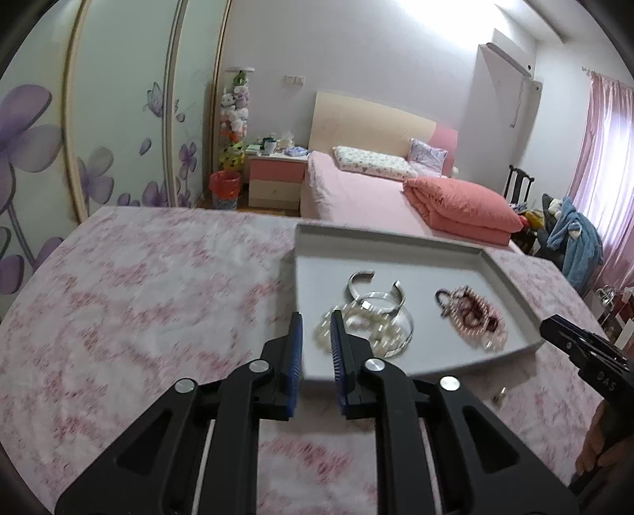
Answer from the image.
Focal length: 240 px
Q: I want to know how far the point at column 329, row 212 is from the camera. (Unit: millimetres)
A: 1156 mm
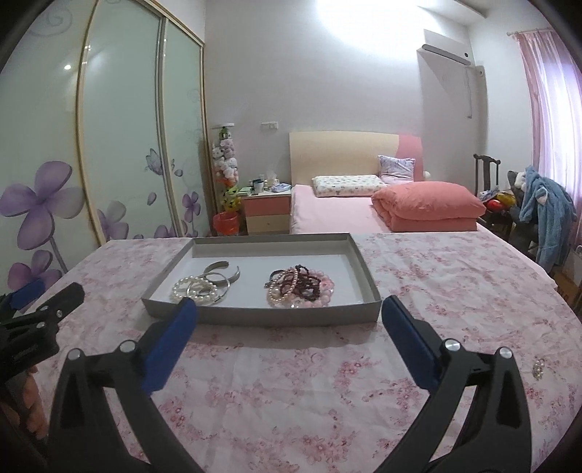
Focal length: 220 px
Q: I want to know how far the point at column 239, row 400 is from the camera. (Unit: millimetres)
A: 171 mm
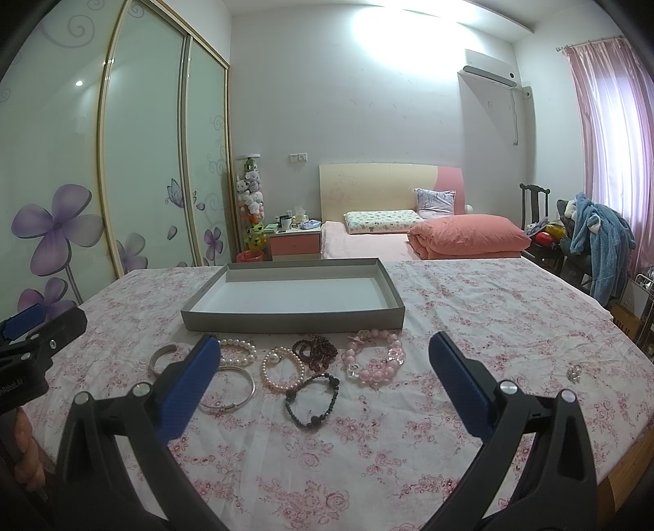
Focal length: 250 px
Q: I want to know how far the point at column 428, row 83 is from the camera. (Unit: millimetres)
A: 1952 mm
